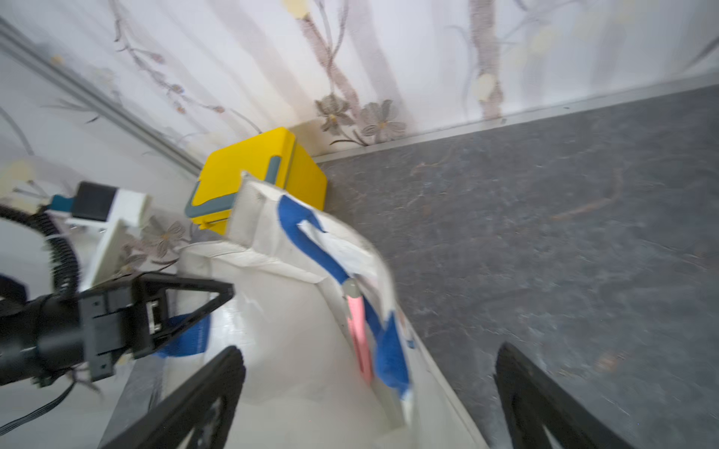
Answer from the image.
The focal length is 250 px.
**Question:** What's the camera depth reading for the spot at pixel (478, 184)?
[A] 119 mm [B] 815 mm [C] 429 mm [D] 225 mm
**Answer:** [C]

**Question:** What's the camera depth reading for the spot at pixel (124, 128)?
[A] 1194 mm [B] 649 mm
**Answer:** [B]

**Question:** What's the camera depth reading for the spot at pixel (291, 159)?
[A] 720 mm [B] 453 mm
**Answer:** [B]

